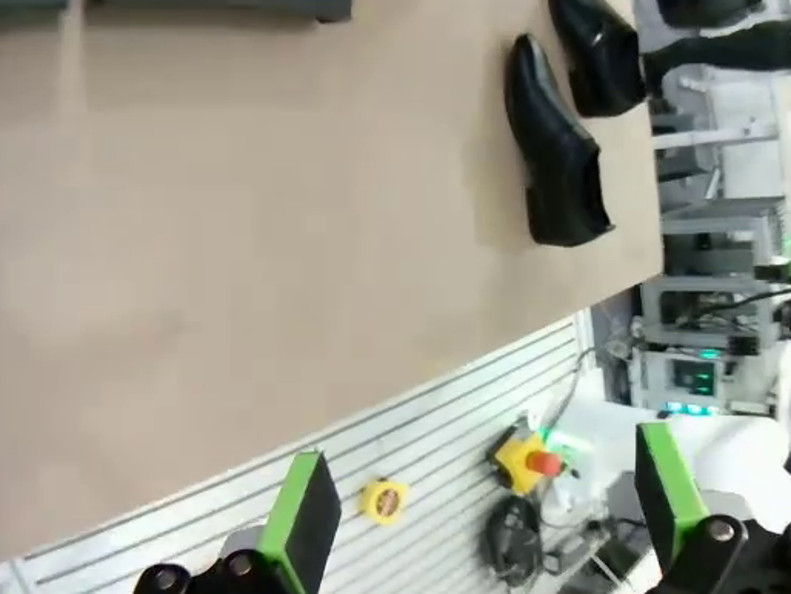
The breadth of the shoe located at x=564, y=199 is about 8.6 cm.
